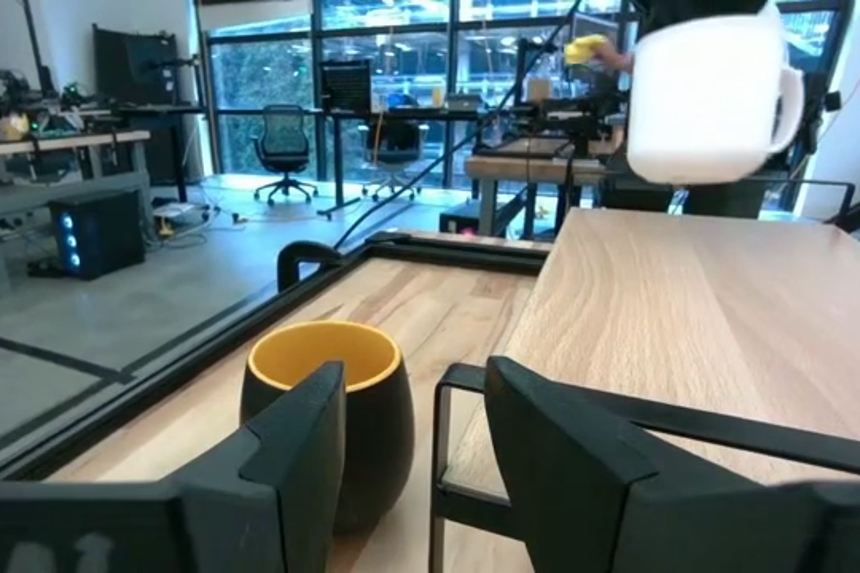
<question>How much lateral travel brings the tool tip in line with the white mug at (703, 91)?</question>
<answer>20.1 cm right</answer>
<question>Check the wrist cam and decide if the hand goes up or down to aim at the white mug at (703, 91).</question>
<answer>Up</answer>
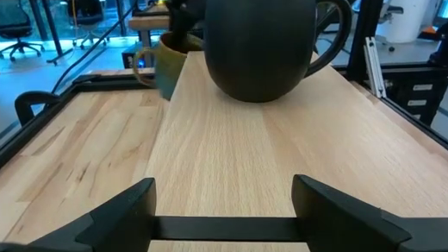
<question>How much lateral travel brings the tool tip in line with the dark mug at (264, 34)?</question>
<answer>4.5 cm right</answer>
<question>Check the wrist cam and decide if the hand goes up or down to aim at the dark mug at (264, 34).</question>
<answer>Up</answer>
